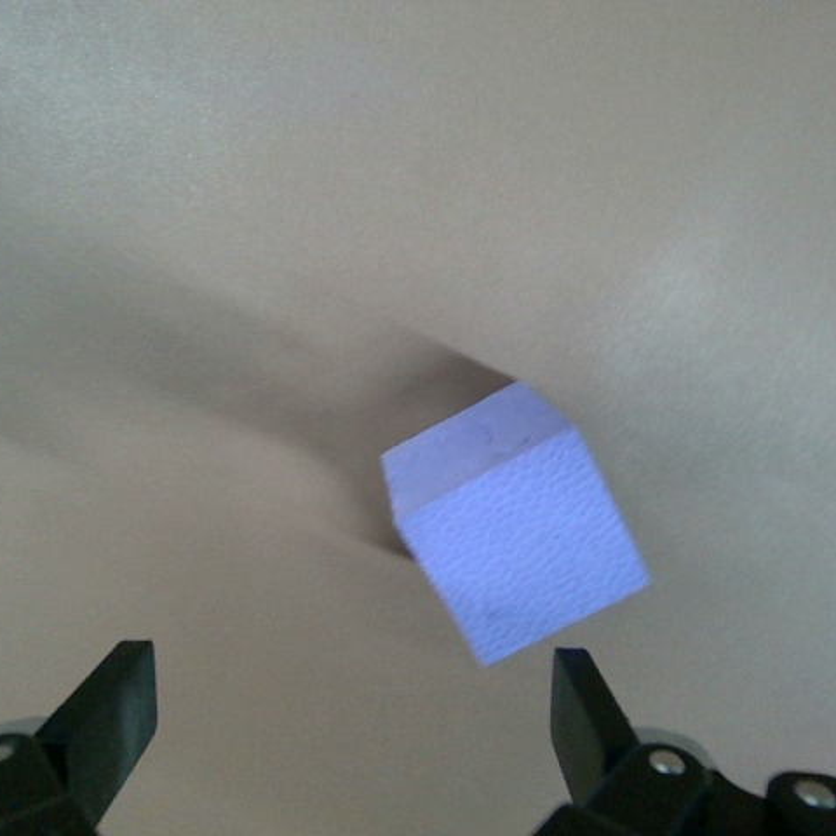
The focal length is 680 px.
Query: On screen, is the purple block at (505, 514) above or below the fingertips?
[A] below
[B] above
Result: B
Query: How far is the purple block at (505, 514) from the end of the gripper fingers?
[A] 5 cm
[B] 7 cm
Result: B
